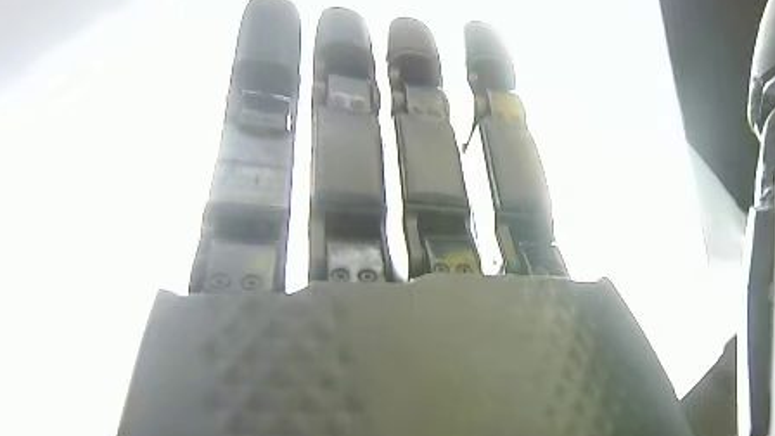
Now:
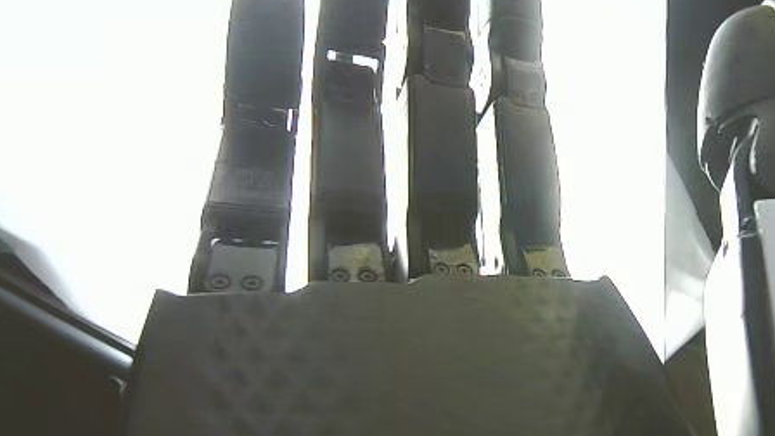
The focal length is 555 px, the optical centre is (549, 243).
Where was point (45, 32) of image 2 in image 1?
[17, 315]
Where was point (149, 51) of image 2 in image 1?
[121, 291]
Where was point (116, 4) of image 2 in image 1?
[71, 263]
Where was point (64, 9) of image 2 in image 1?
[25, 289]
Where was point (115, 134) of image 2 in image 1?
[121, 374]
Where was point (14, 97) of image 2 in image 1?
[16, 381]
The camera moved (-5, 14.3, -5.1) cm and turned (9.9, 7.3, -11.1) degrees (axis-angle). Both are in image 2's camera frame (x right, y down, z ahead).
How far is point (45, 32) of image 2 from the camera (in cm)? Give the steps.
In image 1: (17, 315)
Lens distortion: too large to triangulate
Depth ≈ 29.0 cm
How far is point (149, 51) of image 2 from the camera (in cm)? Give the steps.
In image 1: (121, 291)
Lens distortion: too large to triangulate
Depth ≈ 32.2 cm
